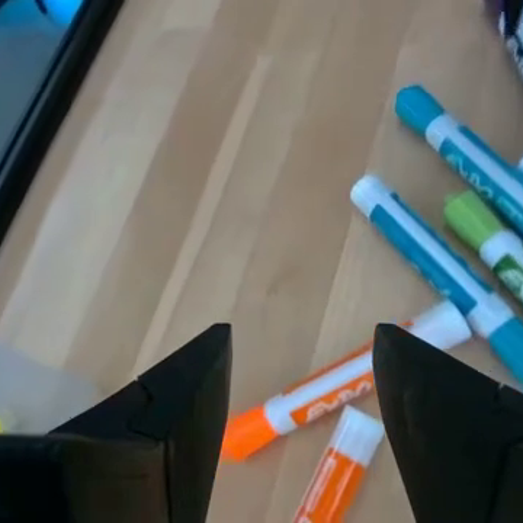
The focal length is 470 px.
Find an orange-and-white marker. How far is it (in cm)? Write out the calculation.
Position in the image: (352, 445)
Opposite edges: (320, 463), (361, 482)
Size in the image = √((361 − 320)² + (482 − 463)²) = 45 px
Physical size ≈ 1.8 cm
Depth = focal length × physical size / size in the image = 470 × 1.8 / 45 = 18.8 cm
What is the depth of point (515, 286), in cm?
19.3
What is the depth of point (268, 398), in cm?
22.2
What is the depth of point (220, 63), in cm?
32.3
